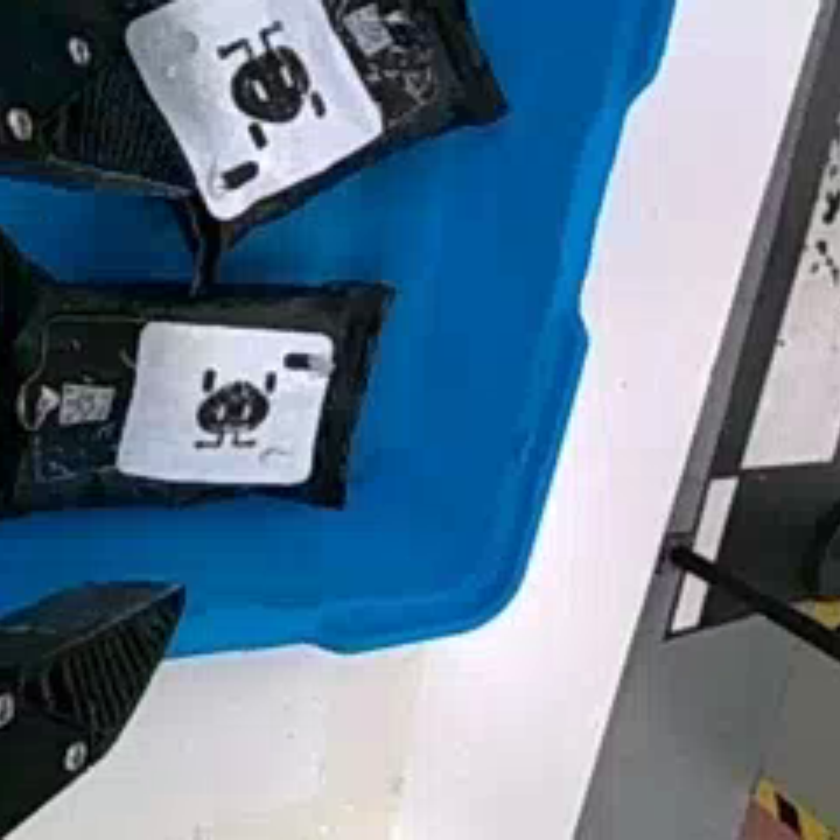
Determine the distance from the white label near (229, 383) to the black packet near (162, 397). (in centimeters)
2.2 cm
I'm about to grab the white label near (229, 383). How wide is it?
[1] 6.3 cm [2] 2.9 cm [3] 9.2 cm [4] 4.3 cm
[1]
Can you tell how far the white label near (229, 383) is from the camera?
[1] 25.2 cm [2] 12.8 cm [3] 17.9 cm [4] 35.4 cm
[1]
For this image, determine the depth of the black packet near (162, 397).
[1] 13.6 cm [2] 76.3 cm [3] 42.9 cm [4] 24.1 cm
[4]
